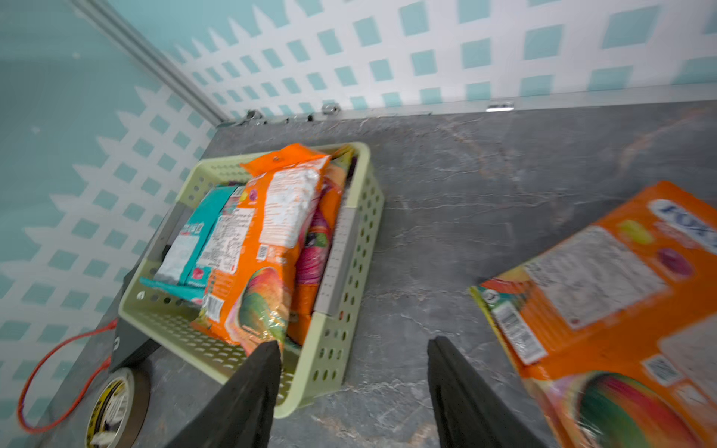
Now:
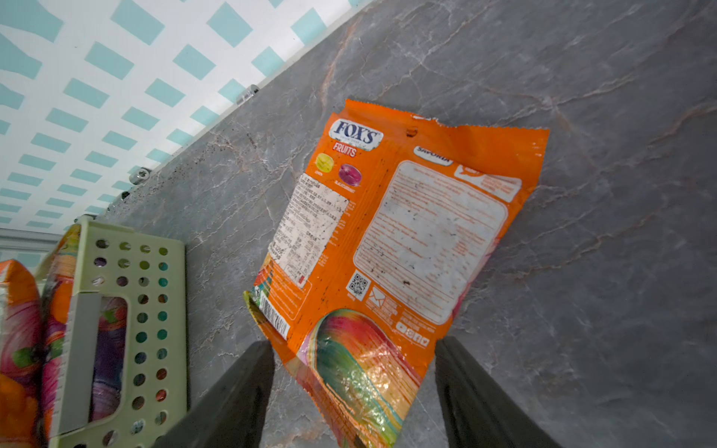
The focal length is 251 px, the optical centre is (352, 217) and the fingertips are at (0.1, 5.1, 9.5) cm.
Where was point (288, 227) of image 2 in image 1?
[564, 265]
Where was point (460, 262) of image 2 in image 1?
out of view
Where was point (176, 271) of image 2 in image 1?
[377, 220]
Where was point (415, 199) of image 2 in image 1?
out of view
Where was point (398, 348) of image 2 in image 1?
out of view
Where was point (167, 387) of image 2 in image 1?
[351, 313]
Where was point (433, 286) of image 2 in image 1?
out of view
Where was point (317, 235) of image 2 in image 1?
[609, 293]
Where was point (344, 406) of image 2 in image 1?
out of view
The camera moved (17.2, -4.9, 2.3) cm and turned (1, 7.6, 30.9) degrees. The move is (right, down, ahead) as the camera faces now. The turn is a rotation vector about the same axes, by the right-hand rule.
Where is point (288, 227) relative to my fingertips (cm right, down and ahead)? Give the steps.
Match in image 1: (564, 265)
Lens distortion: small
With the camera's turn undone = (564, 265) rotated by (-1, -7.6, -30.9) degrees = (510, 168)
Disparity in x = 510 - 288 = 222 px
Pixels from centre = 510 - 352 = 158 px
Depth = (focal length × move right - pixels from centre × move ahead) / disparity = (251 × 17.2 - 158 × 2.3) / 222 = (4317.2 - 363.4) / 222 = 3953.8 / 222 = 17.8 cm
Right of the camera = (x - centre x) × depth / focal length = (288 - 352) × 17.8 / 251 = -4.5 cm
Down from the camera = (y - centre y) × depth / focal length = (227 - 217) × 17.8 / 251 = 0.7 cm
Offset = (right, down, depth) - fingertips = (-4.5, 0.7, 17.8) - (0.1, 5.1, 9.5) = (-4.6, -4.4, 8.3) cm
If I closed now, would that point be between the fingertips? no
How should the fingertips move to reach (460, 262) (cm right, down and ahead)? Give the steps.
Match in image 1: out of view, so can't triangulate
Depth ≈ 12.0 cm
Right of the camera ≈ 5.1 cm
Down from the camera ≈ 2.0 cm
Offset = (right, down, depth) - fingertips = (5.1, 2.0, 12.0) - (0.1, 5.1, 9.5) = (5.0, -3.1, 2.5) cm
If I closed now, would that point be between the fingertips? no
